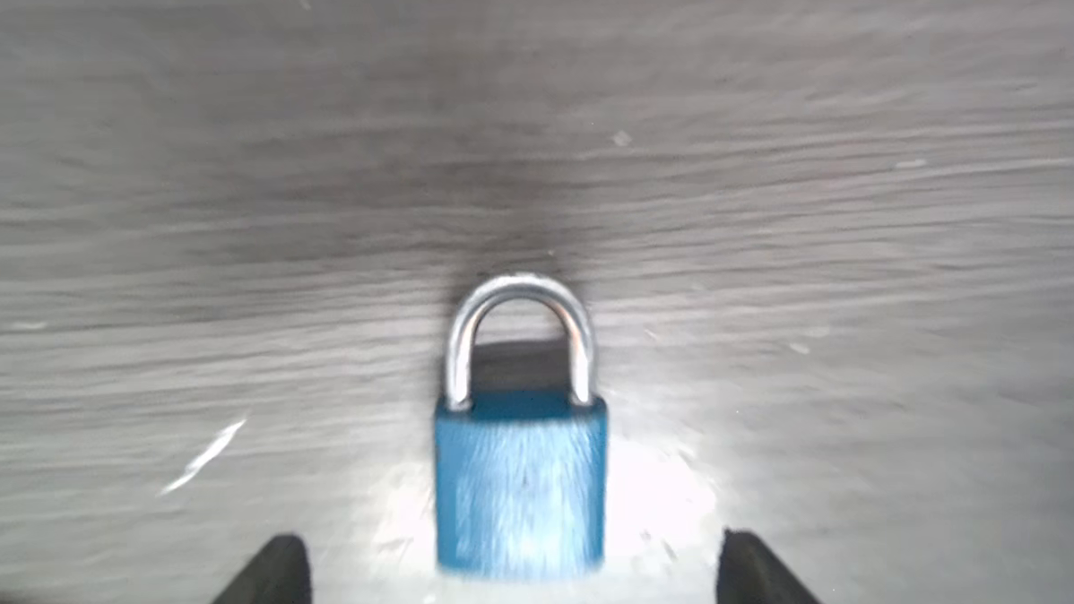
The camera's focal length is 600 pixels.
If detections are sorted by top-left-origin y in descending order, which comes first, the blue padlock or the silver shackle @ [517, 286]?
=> The blue padlock.
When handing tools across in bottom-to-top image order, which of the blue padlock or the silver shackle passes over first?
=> The blue padlock.
